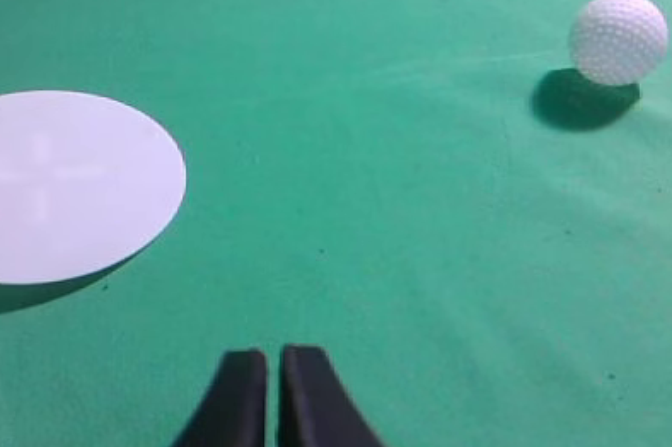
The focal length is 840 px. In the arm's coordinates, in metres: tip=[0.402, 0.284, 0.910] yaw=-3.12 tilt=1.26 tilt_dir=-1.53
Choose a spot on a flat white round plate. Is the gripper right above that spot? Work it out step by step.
Flat white round plate: pixel (33, 183)
Where the gripper would land: below the picture
Error right in the picture ~ -0.104 m
Error up in the picture ~ 0.195 m
Picture right, in the arm's axes = (cos(yaw), sin(yaw)) = (cos(-3.12), sin(-3.12)) = (-1.000, -0.022)
Picture up, in the arm's axes = (-sin(yaw), cos(yaw)) = (0.022, -1.000)
Move = error right * picture right + error up * picture up = -0.104 * (-1.000, -0.022) + 0.195 * (0.022, -1.000) = (0.108, -0.193) m
Target = tip + move = (0.402, 0.284) + (0.108, -0.193) = (0.510, 0.091) m
Length of the move = sqrt(0.108**2 + (-0.193)**2) = 0.221 m
Lined up (within 0.02 m)? 0.221 >= 0.02, so no
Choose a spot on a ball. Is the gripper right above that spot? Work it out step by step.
Ball: pixel (619, 38)
Where the gripper would land: below the picture
Error right in the picture ~ 0.140 m
Error up in the picture ~ 0.241 m
Picture right, in the arm's axes = (cos(yaw), sin(yaw)) = (cos(-3.12), sin(-3.12)) = (-1.000, -0.022)
Picture up, in the arm's axes = (-sin(yaw), cos(yaw)) = (0.022, -1.000)
Move = error right * picture right + error up * picture up = 0.140 * (-1.000, -0.022) + 0.241 * (0.022, -1.000) = (-0.135, -0.244) m
Target = tip + move = (0.402, 0.284) + (-0.135, -0.244) = (0.267, 0.040) m
Length of the move = sqrt((-0.135)**2 + (-0.244)**2) = 0.279 m
Lined up (within 0.02 m)? 0.279 >= 0.02, so no
